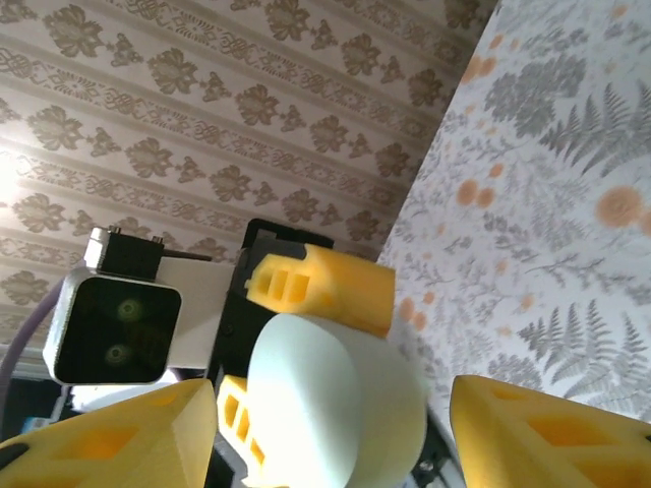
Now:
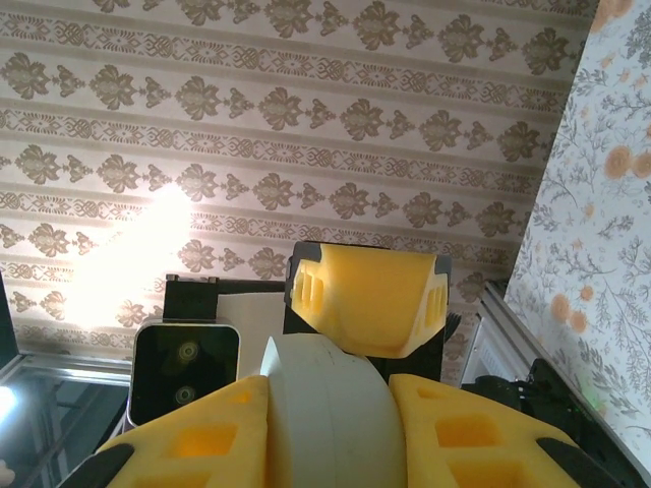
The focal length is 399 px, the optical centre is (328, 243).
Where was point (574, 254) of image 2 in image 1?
[423, 264]
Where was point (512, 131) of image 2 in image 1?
[388, 150]
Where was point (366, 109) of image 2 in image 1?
[263, 96]
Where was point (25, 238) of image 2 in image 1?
out of view
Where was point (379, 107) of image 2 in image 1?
[276, 97]
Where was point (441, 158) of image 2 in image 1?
[325, 160]
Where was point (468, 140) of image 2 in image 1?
[351, 149]
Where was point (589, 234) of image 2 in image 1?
[438, 248]
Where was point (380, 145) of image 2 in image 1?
[271, 135]
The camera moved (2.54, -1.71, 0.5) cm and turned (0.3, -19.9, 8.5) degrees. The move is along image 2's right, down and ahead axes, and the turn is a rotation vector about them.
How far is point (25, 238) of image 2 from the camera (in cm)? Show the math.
In image 1: out of view, so can't triangulate
Depth by eye ≈ 74.7 cm
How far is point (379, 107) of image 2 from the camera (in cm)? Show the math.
In image 1: (276, 97)
Lens distortion: small
Corrected for the turn = (276, 97) rotated by (-0.3, 19.9, -8.5) degrees = (394, 97)
Shift in x = 394 − 379 = 15 px
Pixels from centre = 394 − 328 = 66 px
Depth = (focal length × move right − pixels from centre × move ahead) ÷ shift = (399 × 2.54 − 66 × 0.5) ÷ 15 = (1013.46 − 33) ÷ 15 = 980.46 ÷ 15 = 65.4 cm
